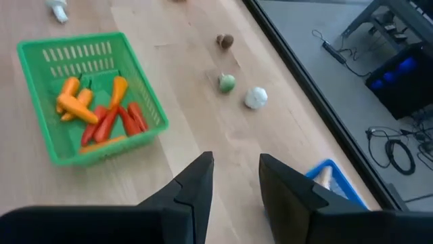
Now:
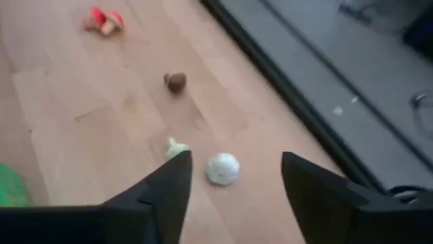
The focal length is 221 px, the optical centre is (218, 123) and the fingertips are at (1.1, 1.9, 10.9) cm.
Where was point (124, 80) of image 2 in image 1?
[188, 32]
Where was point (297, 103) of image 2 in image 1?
[302, 75]
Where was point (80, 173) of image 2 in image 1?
[162, 80]
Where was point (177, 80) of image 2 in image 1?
[228, 40]
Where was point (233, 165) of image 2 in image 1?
[264, 94]
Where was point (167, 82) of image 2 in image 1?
[220, 40]
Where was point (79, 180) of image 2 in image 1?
[162, 83]
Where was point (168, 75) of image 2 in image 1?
[222, 35]
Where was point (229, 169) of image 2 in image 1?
[262, 96]
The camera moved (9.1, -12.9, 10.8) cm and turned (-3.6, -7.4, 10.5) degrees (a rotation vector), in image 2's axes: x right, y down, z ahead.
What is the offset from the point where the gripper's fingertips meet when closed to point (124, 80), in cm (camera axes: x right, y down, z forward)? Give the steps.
In image 1: (188, 32)
Lens distortion: small
Corrected for the turn = (188, 32) rotated by (3.6, 7.4, -10.5) degrees = (199, 21)
Disparity in x = 199 - 124 = 75 px
Pixels from centre = 199 - 218 = -19 px
Depth = (focal length * move right - pixels from centre * move ahead) / disparity = (221 * 9.1 - (-19) * 10.8) / 75 = (2011.1 - (-205.2)) / 75 = 2216.3 / 75 = 29.6 cm
Right of the camera = (x - centre x) * depth / focal length = (124 - 218) * 29.6 / 221 = -12.6 cm
Down from the camera = (y - centre y) * depth / focal length = (80 - 123) * 29.6 / 221 = -5.8 cm
Offset = (right, down, depth) - fingertips = (-12.6, -5.8, 29.6) - (1.1, 1.9, 10.9) = (-13.7, -7.7, 18.7) cm
Between the fingers? no
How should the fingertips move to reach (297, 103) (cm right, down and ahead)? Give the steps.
In image 1: (302, 75)
Lens distortion: small
Corrected for the turn = (302, 75) rotated by (3.6, 7.4, -10.5) degrees = (326, 39)
Disparity in y = 39 - 103 = -64 px
Pixels from centre = 39 - 123 = -84 px
Depth = (focal length * move down - pixels from centre * move ahead) / disparity = (221 * (-12.9) - (-84) * 10.8) / (-64) = (-2850.9 - (-907.2)) / (-64) = -1943.7 / (-64) = 30.4 cm
Right of the camera = (x - centre x) * depth / focal length = (297 - 218) * 30.4 / 221 = 10.9 cm
Down from the camera = (y - centre y) * depth / focal length = (103 - 123) * 30.4 / 221 = -2.8 cm
Offset = (right, down, depth) - fingertips = (10.9, -2.8, 30.4) - (1.1, 1.9, 10.9) = (9.8, -4.7, 19.5) cm
Between the fingers? no
